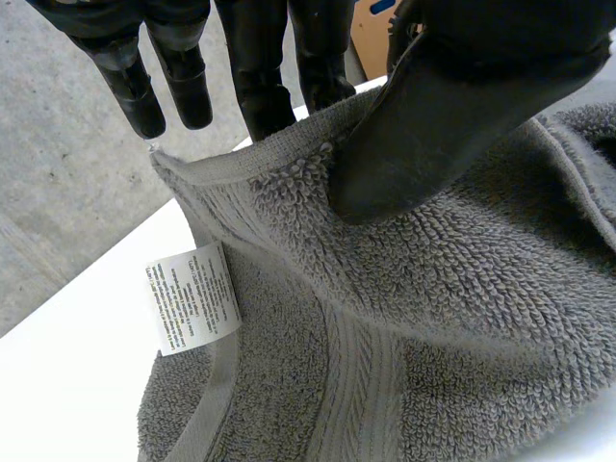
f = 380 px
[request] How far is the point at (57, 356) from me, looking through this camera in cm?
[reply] 40.1 cm
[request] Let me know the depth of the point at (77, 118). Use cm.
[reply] 64.4 cm
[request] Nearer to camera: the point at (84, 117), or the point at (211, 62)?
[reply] the point at (84, 117)
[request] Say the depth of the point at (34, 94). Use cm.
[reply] 59.8 cm
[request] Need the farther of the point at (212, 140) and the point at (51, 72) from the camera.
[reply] the point at (212, 140)
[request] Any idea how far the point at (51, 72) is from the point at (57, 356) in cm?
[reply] 48.1 cm
